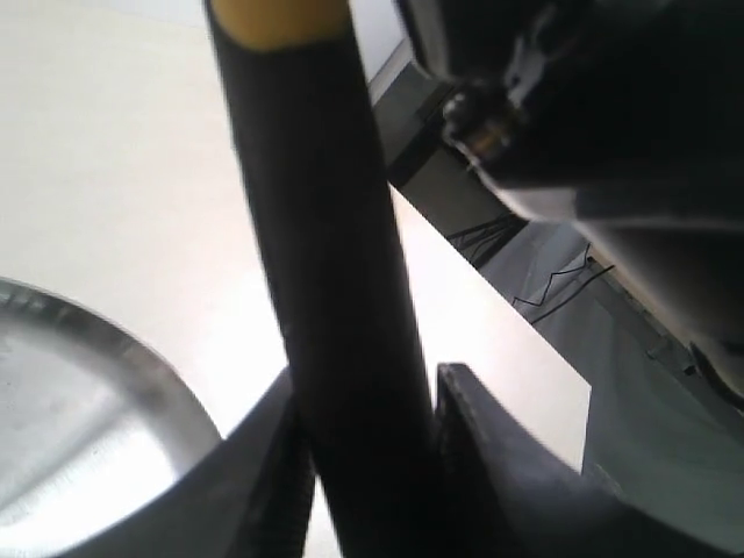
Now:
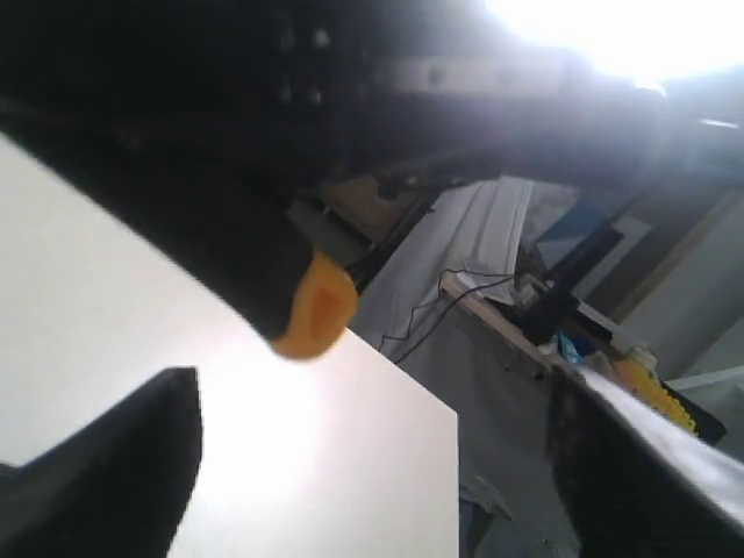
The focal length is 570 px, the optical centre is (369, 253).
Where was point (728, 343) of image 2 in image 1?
out of view
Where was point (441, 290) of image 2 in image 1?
[587, 258]
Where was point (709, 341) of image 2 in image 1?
out of view
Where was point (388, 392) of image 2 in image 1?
[513, 345]
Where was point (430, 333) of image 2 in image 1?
[567, 302]
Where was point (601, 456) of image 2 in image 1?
on the gripper
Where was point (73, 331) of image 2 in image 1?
[198, 216]
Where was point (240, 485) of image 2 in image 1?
hidden
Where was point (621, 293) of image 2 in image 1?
out of view
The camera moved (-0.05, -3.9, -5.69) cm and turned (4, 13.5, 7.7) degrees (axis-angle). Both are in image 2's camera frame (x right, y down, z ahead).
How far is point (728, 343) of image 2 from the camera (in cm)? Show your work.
Same point in image 1: out of view, so can't triangulate
Depth by eye ≈ 297.6 cm
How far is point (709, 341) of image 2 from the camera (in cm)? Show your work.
Same point in image 1: out of view, so can't triangulate
Depth by eye ≈ 304.4 cm
